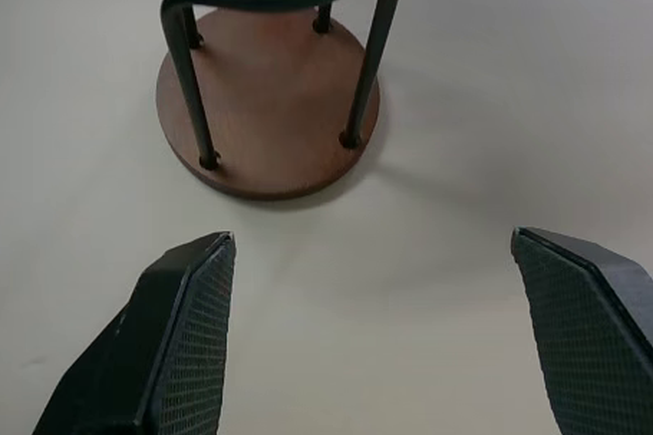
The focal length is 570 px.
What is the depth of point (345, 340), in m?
0.236
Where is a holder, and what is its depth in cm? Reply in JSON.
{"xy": [283, 78], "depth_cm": 27.3}
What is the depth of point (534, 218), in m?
0.263
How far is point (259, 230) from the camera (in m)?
0.250
